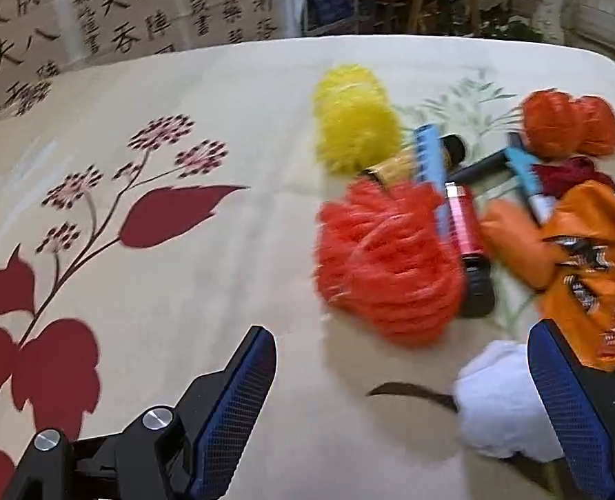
The distance between the lens and the tabletop @ column 188, row 312 is 20 cm.
Looking at the surface at column 365, row 338 and the surface at column 237, row 497, the camera sits closer to the surface at column 237, row 497.
The distance separating the tabletop @ column 188, row 312 and the surface at column 360, row 365 is roughly 9 cm.
As the crow flies, the surface at column 529, row 419 to the surface at column 305, row 341 is 10 cm.
Of the surface at column 546, row 330 and the surface at column 354, row 427, the one with the larger depth is the surface at column 354, row 427.
The straight-line distance between the surface at column 365, row 338 and the surface at column 546, row 330 is 9 cm.
For the surface at column 305, row 341 versus the surface at column 529, row 419, the deeper object is the surface at column 305, row 341.
As the crow flies, the surface at column 354, row 427 to the surface at column 237, row 497 is 5 cm.
